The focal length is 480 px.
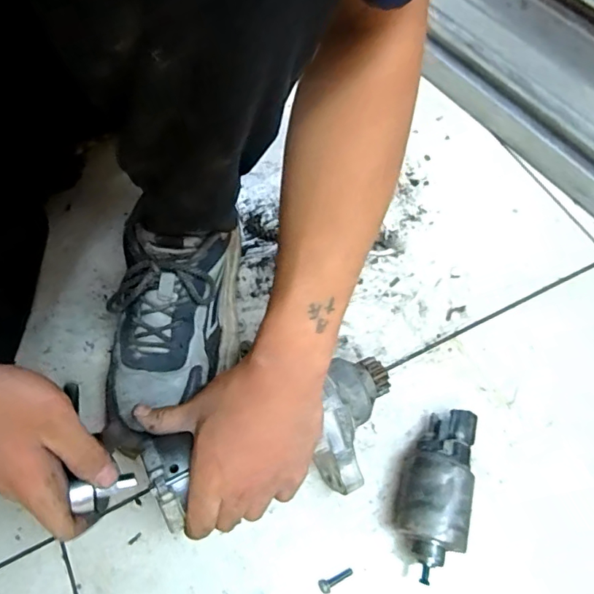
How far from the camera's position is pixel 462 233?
549 mm

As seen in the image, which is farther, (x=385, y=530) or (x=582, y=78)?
(x=582, y=78)

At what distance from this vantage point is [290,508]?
1.324ft

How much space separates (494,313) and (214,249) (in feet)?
0.97

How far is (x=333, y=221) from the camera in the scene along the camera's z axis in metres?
0.30

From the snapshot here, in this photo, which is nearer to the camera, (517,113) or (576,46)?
(576,46)

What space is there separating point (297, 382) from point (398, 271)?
0.25 metres

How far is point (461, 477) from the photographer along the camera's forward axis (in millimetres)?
379

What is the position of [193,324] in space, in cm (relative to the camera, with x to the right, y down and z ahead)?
(-8.9, 2.3, 40.3)

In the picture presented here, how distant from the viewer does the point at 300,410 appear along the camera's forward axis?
12.42 inches

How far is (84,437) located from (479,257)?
0.43 meters

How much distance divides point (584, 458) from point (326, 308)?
0.996 ft

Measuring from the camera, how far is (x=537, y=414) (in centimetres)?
45.9

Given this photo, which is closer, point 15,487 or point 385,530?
point 15,487

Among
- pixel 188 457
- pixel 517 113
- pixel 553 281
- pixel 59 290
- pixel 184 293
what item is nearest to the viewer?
pixel 188 457

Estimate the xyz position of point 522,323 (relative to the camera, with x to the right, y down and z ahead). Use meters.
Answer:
(0.227, 0.026, 0.502)

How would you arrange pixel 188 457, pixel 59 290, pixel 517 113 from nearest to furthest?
1. pixel 188 457
2. pixel 59 290
3. pixel 517 113

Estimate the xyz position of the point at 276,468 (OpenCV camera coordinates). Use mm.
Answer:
(-15, 112, 314)

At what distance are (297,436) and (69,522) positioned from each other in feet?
0.49

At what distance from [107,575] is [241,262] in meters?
0.30

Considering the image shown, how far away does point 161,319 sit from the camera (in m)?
0.39

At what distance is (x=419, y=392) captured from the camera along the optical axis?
1.509 feet

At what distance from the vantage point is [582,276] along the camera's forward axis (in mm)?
538
